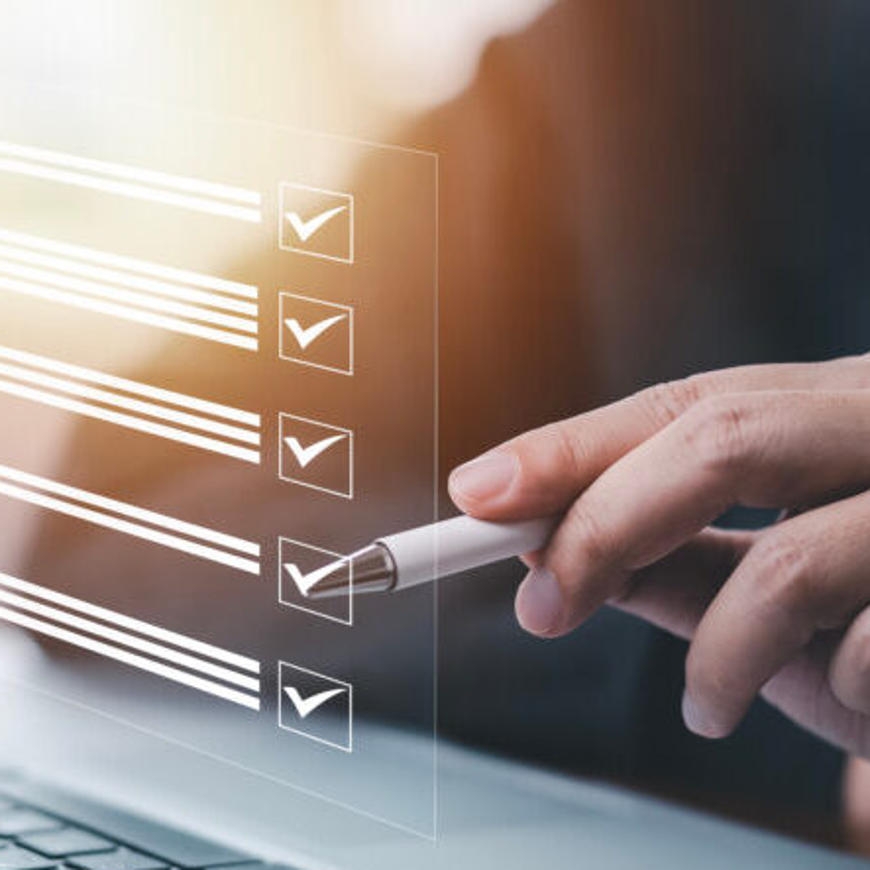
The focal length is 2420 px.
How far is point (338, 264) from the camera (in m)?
0.49
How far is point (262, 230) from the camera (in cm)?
50.6
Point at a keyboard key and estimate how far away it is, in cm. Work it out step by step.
Position in the image: (152, 835)
Opposite edges: (59, 806), (254, 859)
Size in the image = sqrt((254 - 59)**2 + (859 - 806)**2) = 202 px
Actual size ~ 4.3 cm
Depth = focal length * actual size / size in the image = 2420 * 4.3 / 202 = 51.5 cm
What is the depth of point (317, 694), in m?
0.51
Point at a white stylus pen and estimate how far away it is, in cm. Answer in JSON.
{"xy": [521, 537], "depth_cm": 51.5}
